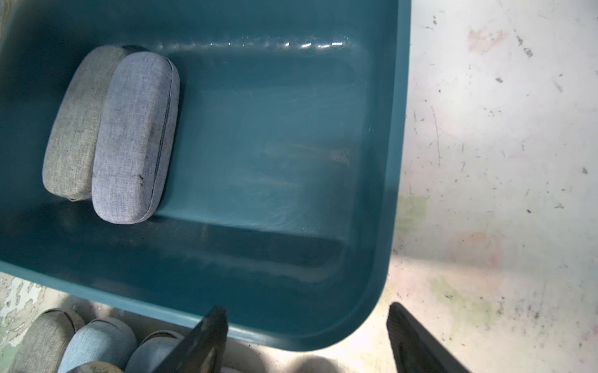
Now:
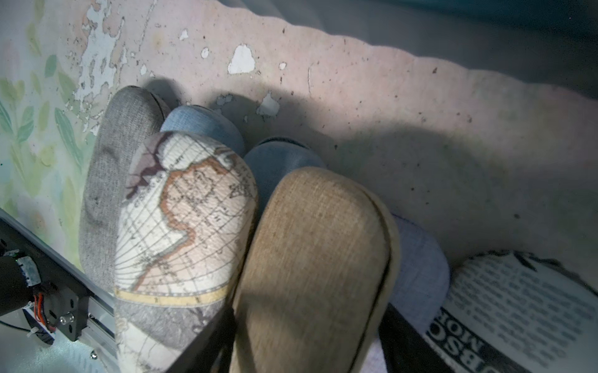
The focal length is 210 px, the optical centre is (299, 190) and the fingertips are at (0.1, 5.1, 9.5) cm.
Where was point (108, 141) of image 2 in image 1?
[21, 366]
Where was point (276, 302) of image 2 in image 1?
out of view
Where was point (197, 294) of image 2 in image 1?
out of view
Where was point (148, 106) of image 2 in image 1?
[61, 329]
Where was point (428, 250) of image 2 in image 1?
out of view
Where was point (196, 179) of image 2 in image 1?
out of view
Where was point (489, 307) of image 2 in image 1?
out of view
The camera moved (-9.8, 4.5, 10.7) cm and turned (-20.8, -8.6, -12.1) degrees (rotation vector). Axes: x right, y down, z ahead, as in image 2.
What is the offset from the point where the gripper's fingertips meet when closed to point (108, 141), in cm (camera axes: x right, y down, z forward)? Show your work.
In image 1: (21, 366)
Lens distortion: small, but non-square pixels can throw off triangulation
Estimated depth: about 14.9 cm
Right of the camera: about -13.6 cm
Down from the camera: about -3.3 cm
From the fingertips = (right, down, depth) - fingertips = (-13.6, -3.3, 14.9) - (0.1, 5.1, 9.5) = (-13.7, -8.4, 5.4) cm
Would the fingertips close on that exact spot? no
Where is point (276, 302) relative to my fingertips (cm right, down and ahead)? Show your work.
In image 1: out of view, so can't triangulate
Estimated depth: about 8.0 cm
Right of the camera: about -0.9 cm
Down from the camera: about 4.0 cm
From the fingertips = (right, down, depth) - fingertips = (-0.9, 4.0, 8.0) - (0.1, 5.1, 9.5) = (-1.0, -1.1, -1.5) cm
Would the fingertips close on that exact spot? maybe
